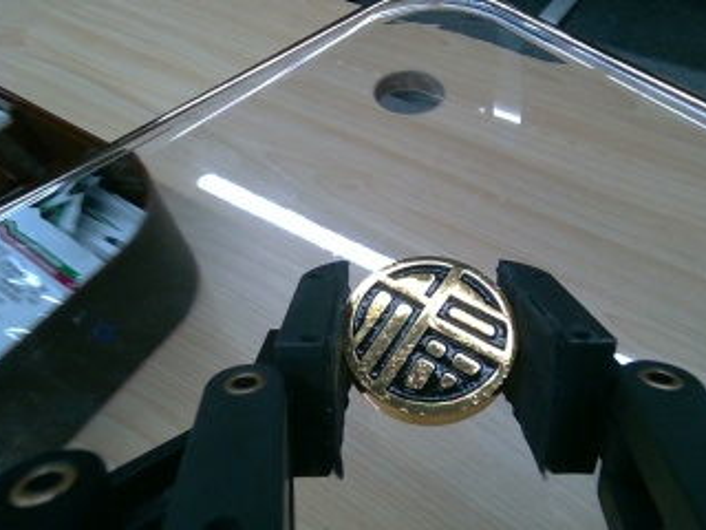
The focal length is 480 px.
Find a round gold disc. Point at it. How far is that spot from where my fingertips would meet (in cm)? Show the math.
Where the fingertips would meet: pixel (418, 301), depth ≈ 11.2 cm
Round gold disc: pixel (429, 336), depth ≈ 8.9 cm
Ahead = object depth - fingertip depth = 8.9 - 11.2 = -2.3 cm
Right of the fingertips ≈ 0.0 cm
Down from the fingertips ≈ 0.5 cm
Distance = √(ahead² + right² + down²) = √((-2.3)² + 0.0² + 0.5²) = 2.4 cm
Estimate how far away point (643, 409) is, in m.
0.063
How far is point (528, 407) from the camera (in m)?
0.084
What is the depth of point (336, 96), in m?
0.341
